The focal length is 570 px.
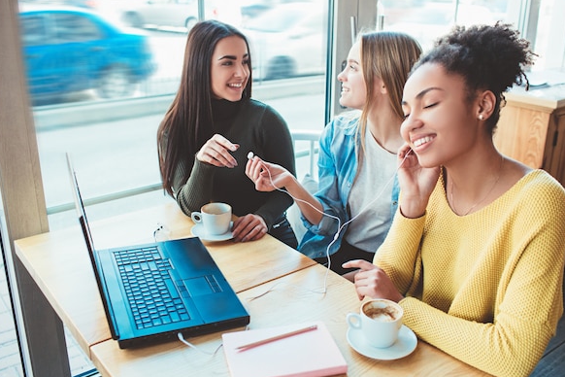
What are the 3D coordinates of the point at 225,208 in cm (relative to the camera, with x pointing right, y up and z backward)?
(-16, -6, -165)

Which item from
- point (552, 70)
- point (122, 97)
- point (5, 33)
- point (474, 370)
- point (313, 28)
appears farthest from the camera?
point (552, 70)

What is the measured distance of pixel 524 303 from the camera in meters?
1.08

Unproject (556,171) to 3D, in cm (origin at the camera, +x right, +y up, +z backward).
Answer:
(132, 8, -273)

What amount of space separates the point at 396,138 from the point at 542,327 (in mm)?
906

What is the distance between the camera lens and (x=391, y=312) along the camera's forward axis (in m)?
1.14

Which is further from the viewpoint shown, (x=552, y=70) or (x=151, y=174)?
(x=552, y=70)

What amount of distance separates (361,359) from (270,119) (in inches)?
41.8

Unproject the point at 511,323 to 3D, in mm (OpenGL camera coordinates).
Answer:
(436, -257, -1083)

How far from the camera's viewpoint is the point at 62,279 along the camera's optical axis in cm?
142

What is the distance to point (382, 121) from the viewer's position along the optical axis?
1860 millimetres

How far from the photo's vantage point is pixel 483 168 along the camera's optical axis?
1.27 m

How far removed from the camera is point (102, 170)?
1953 mm

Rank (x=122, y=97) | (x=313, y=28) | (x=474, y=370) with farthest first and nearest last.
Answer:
(x=313, y=28)
(x=122, y=97)
(x=474, y=370)

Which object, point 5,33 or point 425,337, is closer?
point 425,337

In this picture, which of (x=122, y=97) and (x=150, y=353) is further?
(x=122, y=97)

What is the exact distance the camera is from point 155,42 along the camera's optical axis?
198 cm

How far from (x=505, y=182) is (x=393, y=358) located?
1.53 ft

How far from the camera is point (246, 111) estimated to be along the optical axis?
1.98 meters

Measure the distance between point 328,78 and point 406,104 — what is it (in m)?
1.29

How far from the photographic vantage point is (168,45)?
2.01 m

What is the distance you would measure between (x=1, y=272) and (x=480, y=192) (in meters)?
1.55

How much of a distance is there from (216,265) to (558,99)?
1834 millimetres
